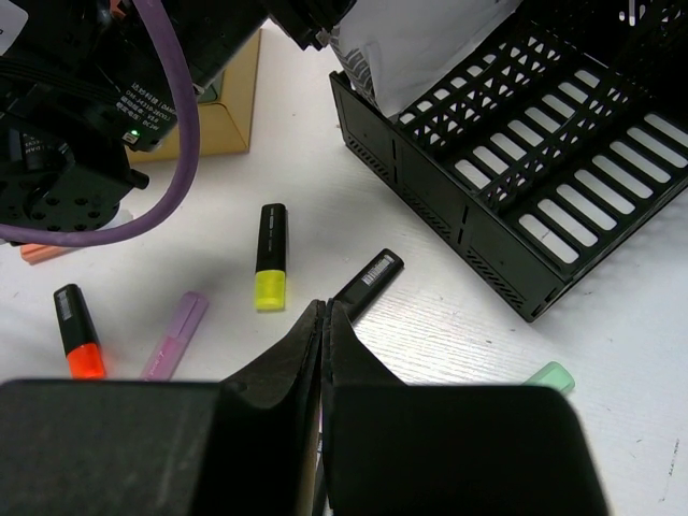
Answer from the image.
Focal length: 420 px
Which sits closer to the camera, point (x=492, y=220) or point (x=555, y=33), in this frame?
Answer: Point (x=492, y=220)
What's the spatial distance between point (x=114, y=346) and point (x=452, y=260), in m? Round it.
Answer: Approximately 0.32 m
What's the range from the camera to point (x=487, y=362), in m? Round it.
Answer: Approximately 0.34 m
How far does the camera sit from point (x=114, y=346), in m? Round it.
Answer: Approximately 0.39 m
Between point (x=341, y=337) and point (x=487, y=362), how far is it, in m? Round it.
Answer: Approximately 0.26 m
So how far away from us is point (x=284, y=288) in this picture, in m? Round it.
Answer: Approximately 0.38 m
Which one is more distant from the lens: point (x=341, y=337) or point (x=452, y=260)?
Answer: Point (x=452, y=260)
